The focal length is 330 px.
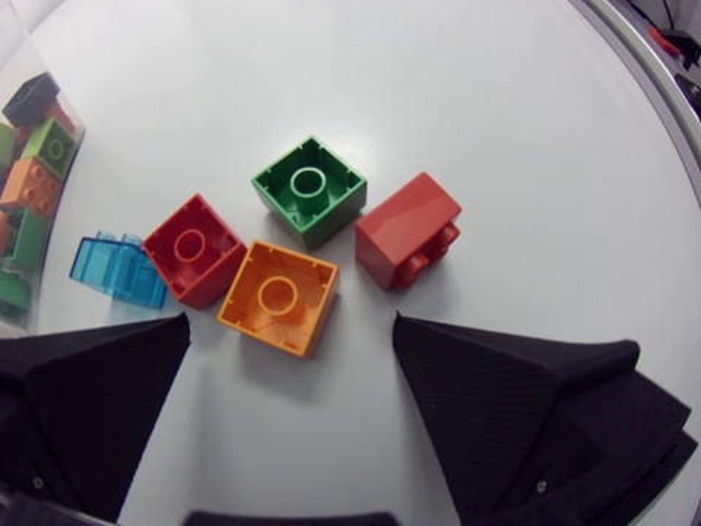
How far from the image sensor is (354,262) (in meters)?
0.13

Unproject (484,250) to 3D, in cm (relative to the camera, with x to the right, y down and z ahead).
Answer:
(5.7, -0.4, 13.3)

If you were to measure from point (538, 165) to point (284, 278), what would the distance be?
0.14 m

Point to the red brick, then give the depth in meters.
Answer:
[194,249], 0.119 meters

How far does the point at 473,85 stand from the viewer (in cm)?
16.5

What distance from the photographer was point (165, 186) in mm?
146

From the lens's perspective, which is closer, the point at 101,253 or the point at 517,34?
the point at 101,253

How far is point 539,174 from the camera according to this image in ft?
0.48

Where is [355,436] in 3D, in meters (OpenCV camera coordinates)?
(0.004, 0.064, 0.111)

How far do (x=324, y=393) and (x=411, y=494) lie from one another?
0.05 m

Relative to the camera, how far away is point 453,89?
0.16 meters

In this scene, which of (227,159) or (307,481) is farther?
(227,159)

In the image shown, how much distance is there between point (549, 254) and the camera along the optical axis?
0.13 m

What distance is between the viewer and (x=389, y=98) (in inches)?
6.34

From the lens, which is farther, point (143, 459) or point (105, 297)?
point (105, 297)

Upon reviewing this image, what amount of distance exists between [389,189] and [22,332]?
0.20 m

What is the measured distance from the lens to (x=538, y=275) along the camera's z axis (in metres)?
0.13

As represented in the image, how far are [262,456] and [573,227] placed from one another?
16.9cm
